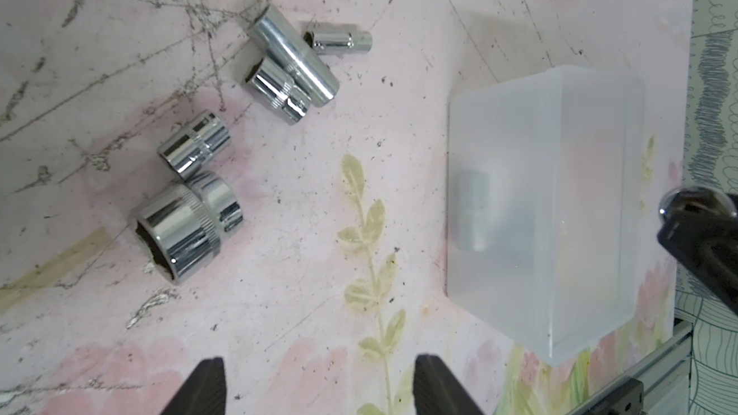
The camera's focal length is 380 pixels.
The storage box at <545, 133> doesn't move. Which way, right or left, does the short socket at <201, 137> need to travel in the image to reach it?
right
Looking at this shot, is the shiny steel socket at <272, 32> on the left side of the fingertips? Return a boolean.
true
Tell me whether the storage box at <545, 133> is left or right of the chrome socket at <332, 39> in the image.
right
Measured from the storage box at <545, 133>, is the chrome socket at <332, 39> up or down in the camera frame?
up
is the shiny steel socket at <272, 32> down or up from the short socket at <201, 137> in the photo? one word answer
up
